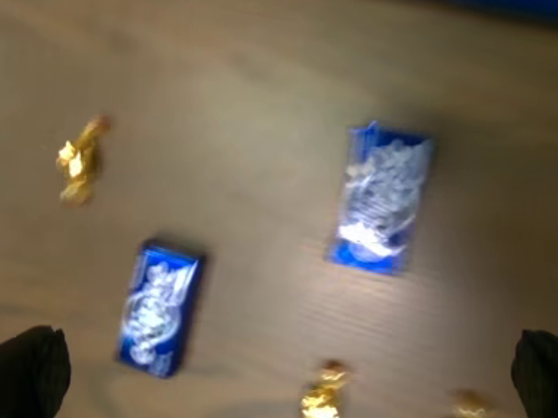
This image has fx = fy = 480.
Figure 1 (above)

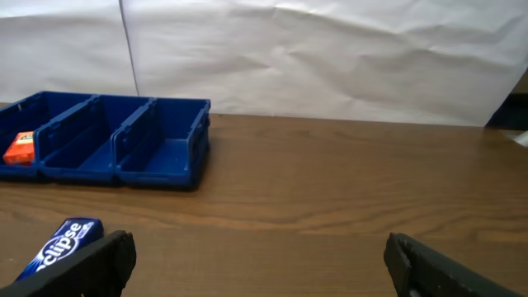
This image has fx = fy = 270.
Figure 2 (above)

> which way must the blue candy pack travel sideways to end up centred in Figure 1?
Left
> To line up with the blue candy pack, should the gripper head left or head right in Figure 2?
Left
